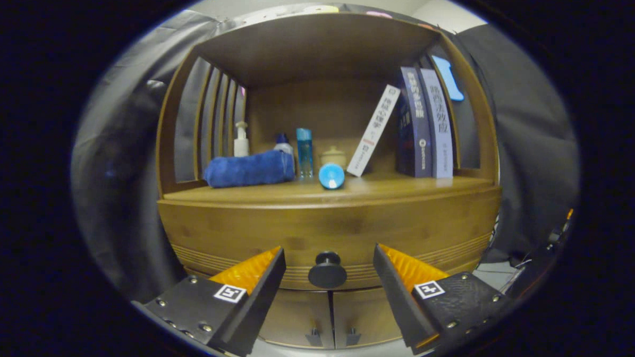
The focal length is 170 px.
Camera distance of the spot at pixel (268, 237)? Answer in inches.
=> 7.0
I need to know which is nearer the camera, the countertop at pixel (411, 189) or the spot at pixel (331, 62).
=> countertop at pixel (411, 189)
Report the depth value at the spot at pixel (357, 280). Answer in inches.
=> 6.9
